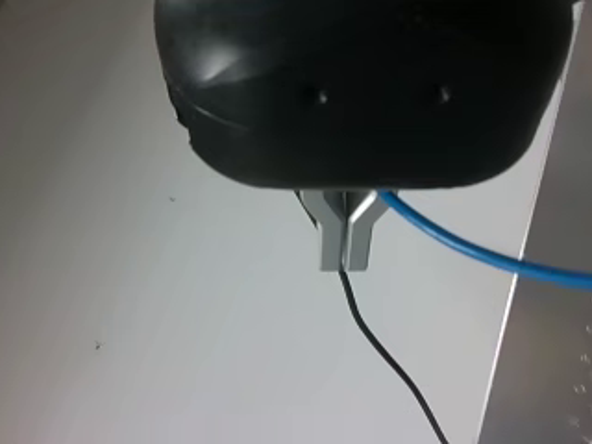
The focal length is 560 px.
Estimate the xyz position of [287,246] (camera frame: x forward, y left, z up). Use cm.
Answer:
(127.2, 1.9, -5.7)

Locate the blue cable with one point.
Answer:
(502, 265)

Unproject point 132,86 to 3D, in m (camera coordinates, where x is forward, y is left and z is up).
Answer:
(1.729, 0.497, 0.413)

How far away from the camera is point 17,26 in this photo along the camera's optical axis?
2103mm

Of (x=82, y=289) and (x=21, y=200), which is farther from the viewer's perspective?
(x=21, y=200)

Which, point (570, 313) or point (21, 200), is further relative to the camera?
point (21, 200)

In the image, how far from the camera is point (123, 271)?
1394 mm

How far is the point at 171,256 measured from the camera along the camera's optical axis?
1.37 m

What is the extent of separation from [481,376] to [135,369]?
734 mm

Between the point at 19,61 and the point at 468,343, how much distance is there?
1.77 meters

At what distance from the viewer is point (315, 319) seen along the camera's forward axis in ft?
3.84

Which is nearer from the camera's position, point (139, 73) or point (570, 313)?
point (570, 313)

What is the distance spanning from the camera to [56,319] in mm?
1393

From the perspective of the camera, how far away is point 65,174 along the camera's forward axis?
163.5cm

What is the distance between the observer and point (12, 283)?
1500mm

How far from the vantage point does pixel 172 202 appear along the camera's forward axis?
57.12 inches

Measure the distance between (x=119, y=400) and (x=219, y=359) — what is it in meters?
0.24

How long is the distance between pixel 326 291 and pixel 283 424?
283mm
